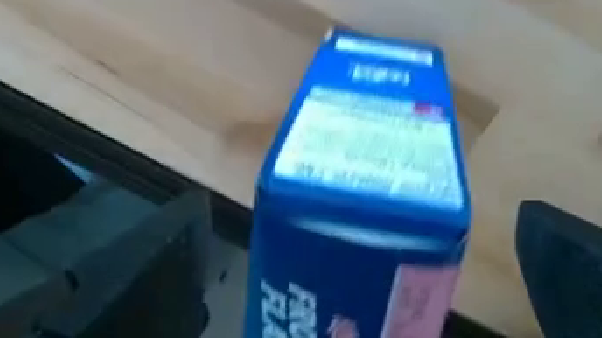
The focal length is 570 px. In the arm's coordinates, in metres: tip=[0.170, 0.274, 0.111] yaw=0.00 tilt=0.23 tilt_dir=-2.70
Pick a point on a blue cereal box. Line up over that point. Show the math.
Blue cereal box: at (366, 198)
Where the gripper would land: (366, 225)
Gap right in the picture ≈ 0.000 m
Gap up in the picture ≈ 0.006 m
Picture right, in the arm's axes = (cos(yaw), sin(yaw)) = (cos(0.00), sin(0.00)) = (1.000, 0.000)
Picture up, in the arm's axes = (-sin(yaw), cos(yaw)) = (0.000, 1.000)
Move = gap right × picture right + gap up × picture up = 0.000 × (1.000, 0.000) + 0.006 × (0.000, 1.000) = (0.000, 0.006) m
New position = tip + move = (0.170, 0.274) + (0.000, 0.006) = (0.170, 0.280) m
Length of the move = √(0.000² + 0.006²) = 0.006 m
Lined up before moving (within 0.02 m)? 0.006 < 0.02, so yes
